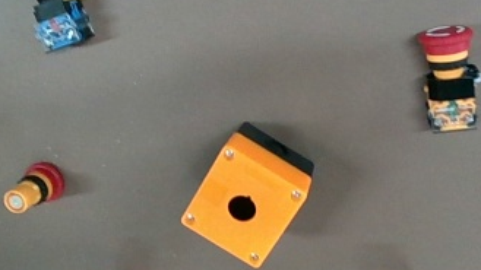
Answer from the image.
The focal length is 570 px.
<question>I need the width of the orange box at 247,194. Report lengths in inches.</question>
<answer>2.8 inches.</answer>
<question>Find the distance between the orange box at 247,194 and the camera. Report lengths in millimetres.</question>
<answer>424 millimetres.</answer>
